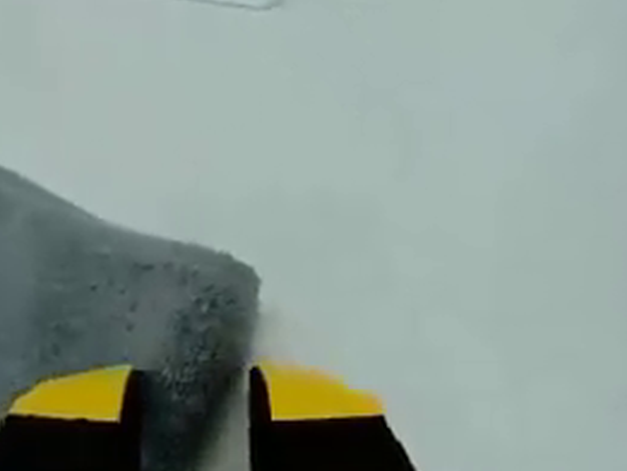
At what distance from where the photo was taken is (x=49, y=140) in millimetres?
191

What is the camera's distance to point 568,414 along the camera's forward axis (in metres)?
0.137

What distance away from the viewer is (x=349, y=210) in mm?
180

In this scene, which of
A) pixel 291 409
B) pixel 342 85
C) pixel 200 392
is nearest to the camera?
pixel 291 409

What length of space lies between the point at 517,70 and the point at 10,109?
0.832 feet

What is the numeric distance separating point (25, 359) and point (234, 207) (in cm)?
8.7

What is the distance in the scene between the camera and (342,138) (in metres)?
0.202

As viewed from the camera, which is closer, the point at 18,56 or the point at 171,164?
the point at 171,164

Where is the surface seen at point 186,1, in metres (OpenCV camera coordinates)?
(-0.071, -0.136, 0.266)

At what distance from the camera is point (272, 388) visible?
0.103 metres

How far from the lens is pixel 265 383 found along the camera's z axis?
105 mm

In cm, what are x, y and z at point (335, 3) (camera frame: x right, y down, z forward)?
(1.7, -13.0, 27.0)

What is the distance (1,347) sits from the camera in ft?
0.410

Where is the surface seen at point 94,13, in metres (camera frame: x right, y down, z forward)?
(-0.126, -0.130, 0.257)

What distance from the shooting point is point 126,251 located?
140 millimetres

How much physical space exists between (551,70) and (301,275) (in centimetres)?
18.2

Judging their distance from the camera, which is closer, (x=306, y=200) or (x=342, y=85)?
(x=306, y=200)

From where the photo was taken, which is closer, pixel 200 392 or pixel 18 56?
pixel 200 392

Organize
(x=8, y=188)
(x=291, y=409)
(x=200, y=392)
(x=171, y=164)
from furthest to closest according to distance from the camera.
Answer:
(x=171, y=164) > (x=8, y=188) > (x=200, y=392) > (x=291, y=409)

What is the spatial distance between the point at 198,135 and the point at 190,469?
12.9cm

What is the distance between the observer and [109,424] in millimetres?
83

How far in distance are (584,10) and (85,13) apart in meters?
0.333

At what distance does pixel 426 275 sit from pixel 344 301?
0.029m
